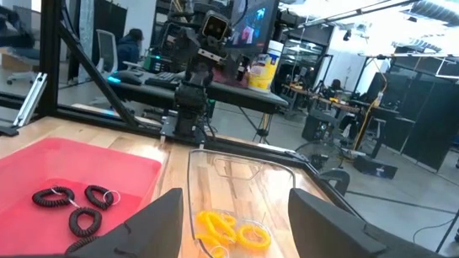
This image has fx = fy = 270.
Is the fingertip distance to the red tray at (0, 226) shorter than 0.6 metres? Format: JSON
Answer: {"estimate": true}
